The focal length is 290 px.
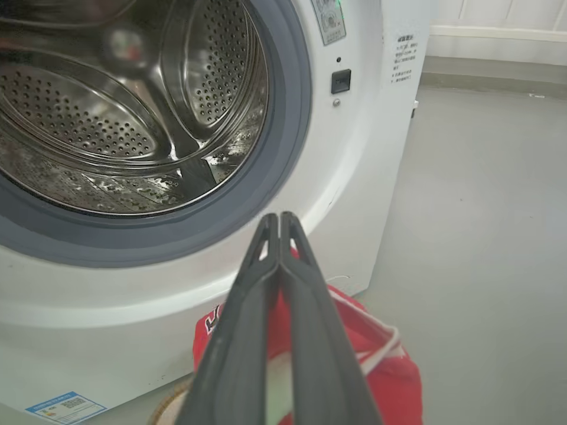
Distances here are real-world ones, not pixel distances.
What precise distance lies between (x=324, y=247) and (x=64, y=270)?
13.03 inches

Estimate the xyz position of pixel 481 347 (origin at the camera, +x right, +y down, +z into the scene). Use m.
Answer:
(0.374, 0.257, 0.546)

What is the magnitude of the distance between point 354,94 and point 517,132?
109.6 cm

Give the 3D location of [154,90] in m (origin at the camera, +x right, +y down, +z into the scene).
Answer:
(-0.267, -0.253, 0.594)

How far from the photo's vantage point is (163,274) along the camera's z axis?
1.236ft

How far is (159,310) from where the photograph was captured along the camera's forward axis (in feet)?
1.295

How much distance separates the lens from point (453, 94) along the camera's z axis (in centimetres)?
131.2

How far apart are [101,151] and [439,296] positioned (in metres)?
0.798

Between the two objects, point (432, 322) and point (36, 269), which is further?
point (432, 322)

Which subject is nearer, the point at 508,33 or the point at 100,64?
the point at 100,64

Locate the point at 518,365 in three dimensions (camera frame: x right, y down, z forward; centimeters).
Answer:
(42.8, 27.9, 51.7)

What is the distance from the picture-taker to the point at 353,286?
0.590m

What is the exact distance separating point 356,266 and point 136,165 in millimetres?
528

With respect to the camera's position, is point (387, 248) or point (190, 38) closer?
point (190, 38)

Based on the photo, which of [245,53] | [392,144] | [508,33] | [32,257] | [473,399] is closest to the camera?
[32,257]

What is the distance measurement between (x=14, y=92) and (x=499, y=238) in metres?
1.087

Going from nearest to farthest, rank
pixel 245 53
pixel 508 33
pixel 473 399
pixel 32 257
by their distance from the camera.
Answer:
pixel 32 257 → pixel 473 399 → pixel 245 53 → pixel 508 33

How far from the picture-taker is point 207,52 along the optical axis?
605 millimetres

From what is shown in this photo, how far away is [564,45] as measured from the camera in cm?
141.9

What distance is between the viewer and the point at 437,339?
56.6cm

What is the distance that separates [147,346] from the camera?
425 mm

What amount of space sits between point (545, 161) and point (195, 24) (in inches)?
43.90

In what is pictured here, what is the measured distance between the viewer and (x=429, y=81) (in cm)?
142.7
